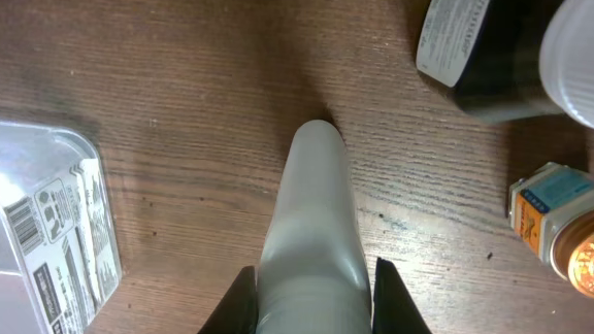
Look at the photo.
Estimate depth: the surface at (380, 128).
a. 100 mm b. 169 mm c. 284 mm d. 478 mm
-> b
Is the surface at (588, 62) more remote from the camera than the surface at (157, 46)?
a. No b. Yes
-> a
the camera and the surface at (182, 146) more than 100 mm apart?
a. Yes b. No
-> a
